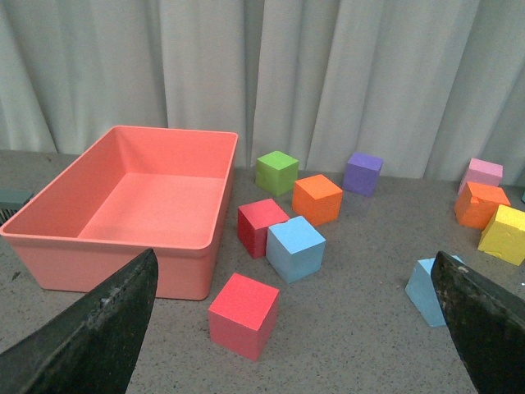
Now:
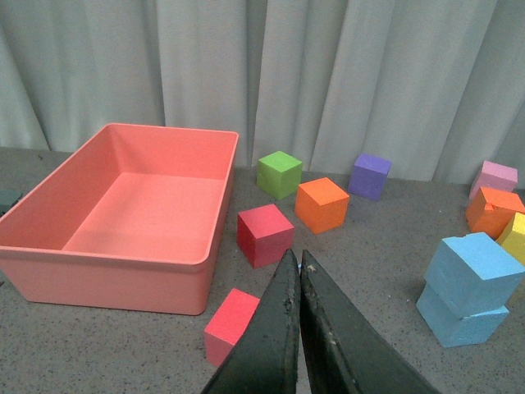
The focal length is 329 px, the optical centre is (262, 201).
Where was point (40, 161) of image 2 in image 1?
[49, 163]
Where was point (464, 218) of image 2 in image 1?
[453, 212]
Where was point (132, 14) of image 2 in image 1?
[137, 22]
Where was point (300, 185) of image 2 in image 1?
[296, 182]
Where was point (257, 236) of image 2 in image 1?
[256, 227]
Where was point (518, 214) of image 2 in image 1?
[501, 206]
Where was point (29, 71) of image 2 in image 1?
[38, 77]
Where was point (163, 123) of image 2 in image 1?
[166, 125]
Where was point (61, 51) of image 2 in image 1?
[70, 58]
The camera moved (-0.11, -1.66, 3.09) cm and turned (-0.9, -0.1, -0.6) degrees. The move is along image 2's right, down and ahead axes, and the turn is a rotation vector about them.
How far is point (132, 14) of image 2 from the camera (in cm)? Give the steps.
In image 1: (137, 22)
Lens distortion: small
Corrected for the turn = (137, 22) rotated by (0.9, 0.1, 0.6) degrees = (138, 14)
Shift in x = 138 − 132 = 6 px, too small to triangulate
Depth ≈ 56.0 cm
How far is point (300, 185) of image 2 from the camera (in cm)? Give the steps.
In image 1: (296, 182)
Lens distortion: small
Corrected for the turn = (296, 182) rotated by (0.9, 0.1, 0.6) degrees = (297, 177)
Shift in y = 177 − 185 = -8 px, too small to triangulate
Depth ≈ 53.4 cm
